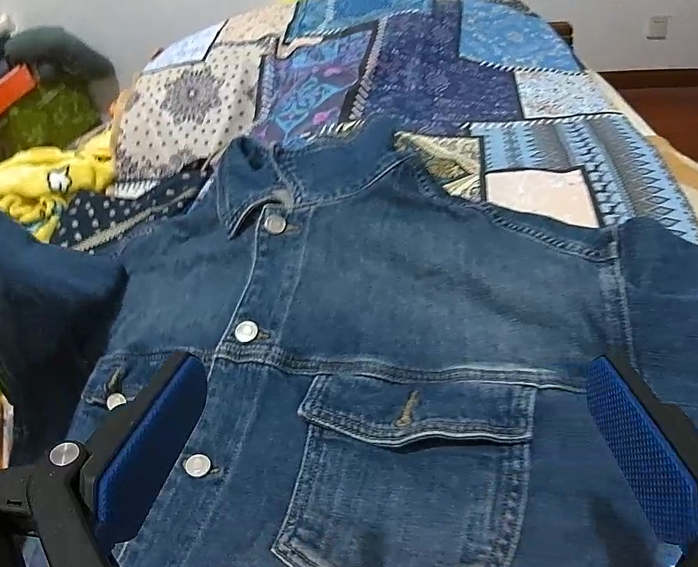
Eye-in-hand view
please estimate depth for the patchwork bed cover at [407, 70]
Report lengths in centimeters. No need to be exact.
about 54 cm
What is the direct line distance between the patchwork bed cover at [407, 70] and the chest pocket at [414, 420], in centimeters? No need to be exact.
about 47 cm
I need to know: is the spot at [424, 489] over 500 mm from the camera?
no
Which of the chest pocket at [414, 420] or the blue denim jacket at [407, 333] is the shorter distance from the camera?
the chest pocket
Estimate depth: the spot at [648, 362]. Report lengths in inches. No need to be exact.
about 9 in
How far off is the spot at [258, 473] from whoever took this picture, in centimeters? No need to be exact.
about 24 cm
